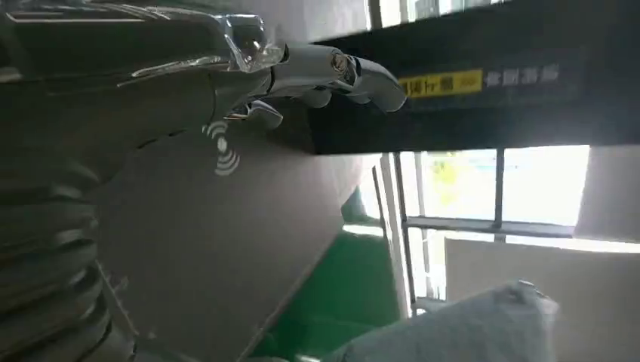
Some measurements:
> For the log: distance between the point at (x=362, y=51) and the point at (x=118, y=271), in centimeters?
31.9 cm.
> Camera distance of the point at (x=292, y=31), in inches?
15.8 in.
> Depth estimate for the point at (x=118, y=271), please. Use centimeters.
22.1 cm.
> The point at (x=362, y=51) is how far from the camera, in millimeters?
370 mm.
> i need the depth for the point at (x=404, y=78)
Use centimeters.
36.3 cm.
